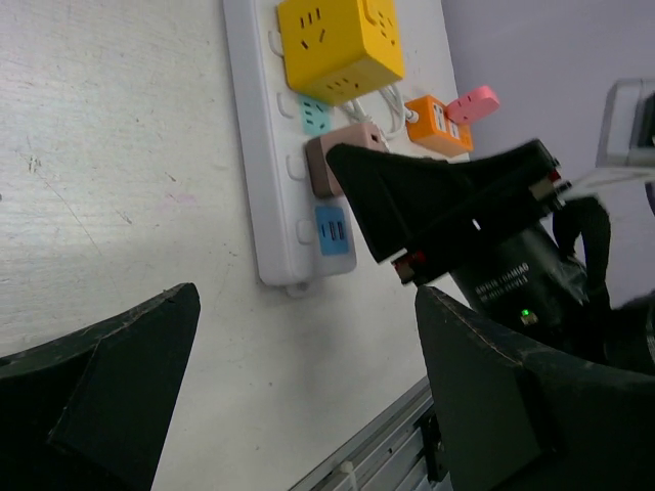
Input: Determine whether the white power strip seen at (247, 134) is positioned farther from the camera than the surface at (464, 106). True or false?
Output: False.
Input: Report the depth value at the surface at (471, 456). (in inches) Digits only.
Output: 3.8
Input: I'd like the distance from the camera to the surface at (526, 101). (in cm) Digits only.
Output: 66.3
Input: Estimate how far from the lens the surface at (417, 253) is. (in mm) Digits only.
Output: 218
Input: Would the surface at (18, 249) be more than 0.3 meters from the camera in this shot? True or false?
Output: False.
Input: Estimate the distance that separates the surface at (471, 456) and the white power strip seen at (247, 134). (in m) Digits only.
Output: 0.213
